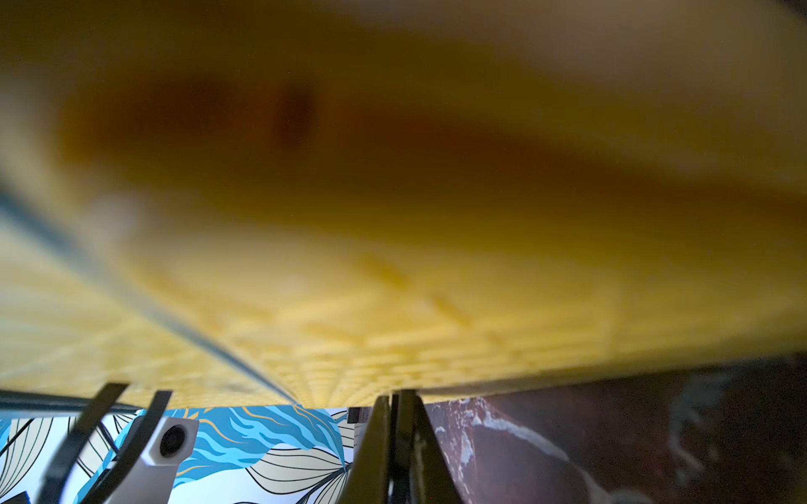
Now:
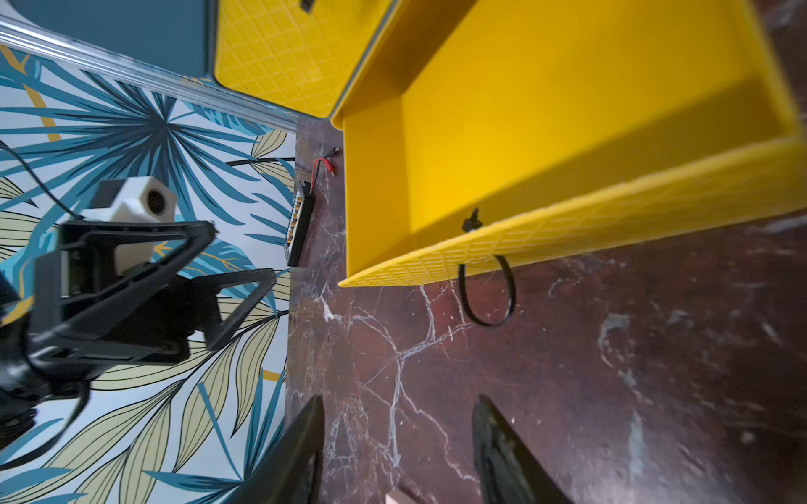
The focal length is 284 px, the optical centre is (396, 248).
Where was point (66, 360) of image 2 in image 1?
out of view
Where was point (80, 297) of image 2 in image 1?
out of view
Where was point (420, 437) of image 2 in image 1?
out of view
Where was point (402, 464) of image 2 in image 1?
out of view
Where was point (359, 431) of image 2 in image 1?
out of view
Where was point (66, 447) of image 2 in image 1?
out of view
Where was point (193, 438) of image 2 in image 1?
out of view
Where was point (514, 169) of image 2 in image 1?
out of view
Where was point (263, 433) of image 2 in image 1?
out of view
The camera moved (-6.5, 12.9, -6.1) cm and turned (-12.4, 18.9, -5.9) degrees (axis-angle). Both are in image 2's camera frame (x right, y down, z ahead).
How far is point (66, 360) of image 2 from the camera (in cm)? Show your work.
In image 1: out of view, so can't triangulate
Estimated depth ~ 15.9 cm
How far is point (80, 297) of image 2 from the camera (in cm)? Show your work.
In image 1: out of view, so can't triangulate
Estimated depth ~ 15.1 cm
